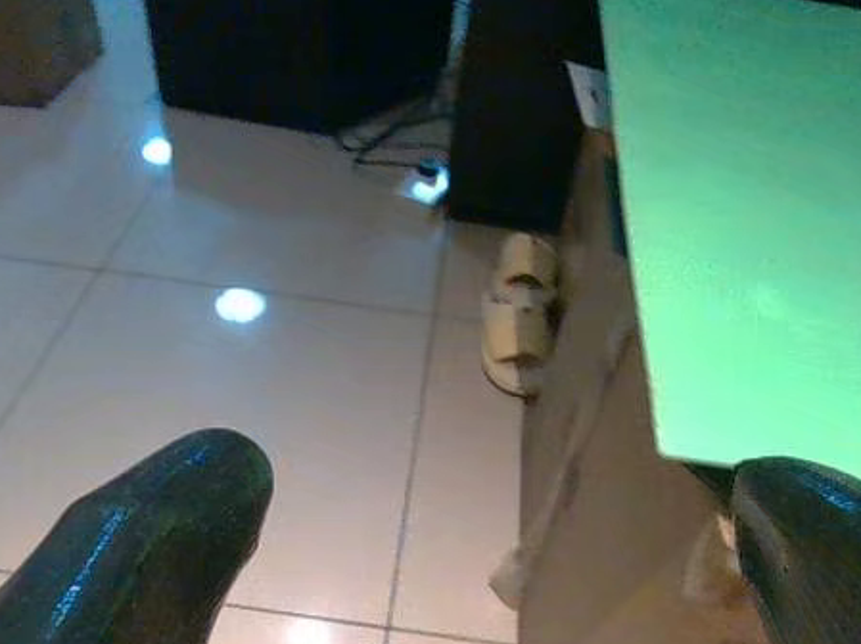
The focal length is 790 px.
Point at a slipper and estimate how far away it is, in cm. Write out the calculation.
Pixel: (516, 345)
Endpoints: (514, 393), (518, 305)
Span in the image = sqrt((518 - 514)**2 + (393 - 305)**2) = 88 px
Physical span ~ 13.3 cm
Distance from the camera = focal length * physical span / span in the image = 790 * 13.3 / 88 = 119.4 cm
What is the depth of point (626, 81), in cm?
57.0
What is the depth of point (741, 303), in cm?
41.6
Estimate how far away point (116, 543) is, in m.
0.071
